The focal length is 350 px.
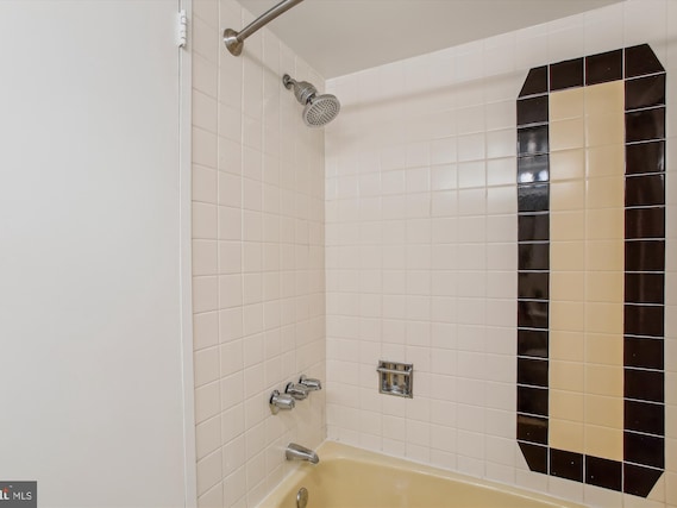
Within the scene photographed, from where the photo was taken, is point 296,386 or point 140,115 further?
point 296,386

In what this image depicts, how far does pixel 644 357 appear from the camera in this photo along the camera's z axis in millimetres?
1190

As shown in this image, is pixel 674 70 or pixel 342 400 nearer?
pixel 674 70

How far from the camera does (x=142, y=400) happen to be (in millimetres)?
857

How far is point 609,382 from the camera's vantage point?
1234 millimetres

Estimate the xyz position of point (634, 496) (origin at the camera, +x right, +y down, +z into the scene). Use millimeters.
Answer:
(1020, 836, 1213)

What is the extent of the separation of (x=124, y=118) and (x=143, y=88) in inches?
4.0

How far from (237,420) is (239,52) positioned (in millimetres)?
1218

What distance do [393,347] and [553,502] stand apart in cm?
78

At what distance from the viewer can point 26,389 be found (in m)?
0.66

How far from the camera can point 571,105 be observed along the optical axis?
1274 millimetres

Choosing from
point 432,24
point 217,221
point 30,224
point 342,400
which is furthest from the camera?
point 342,400

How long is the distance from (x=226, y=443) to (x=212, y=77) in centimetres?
115

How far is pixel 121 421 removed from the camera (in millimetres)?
811

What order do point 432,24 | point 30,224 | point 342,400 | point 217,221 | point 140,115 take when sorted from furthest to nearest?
point 342,400 > point 432,24 > point 217,221 > point 140,115 > point 30,224

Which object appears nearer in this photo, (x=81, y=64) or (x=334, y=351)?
(x=81, y=64)

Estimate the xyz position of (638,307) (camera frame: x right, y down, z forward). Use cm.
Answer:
(101, 18, 119)

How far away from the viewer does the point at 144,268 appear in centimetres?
87

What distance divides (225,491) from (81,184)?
992 millimetres

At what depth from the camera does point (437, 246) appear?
148cm

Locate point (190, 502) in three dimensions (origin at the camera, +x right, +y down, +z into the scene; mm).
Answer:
(-412, 694, 971)

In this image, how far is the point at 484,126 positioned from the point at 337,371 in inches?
49.5

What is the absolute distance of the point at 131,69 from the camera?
0.84 m
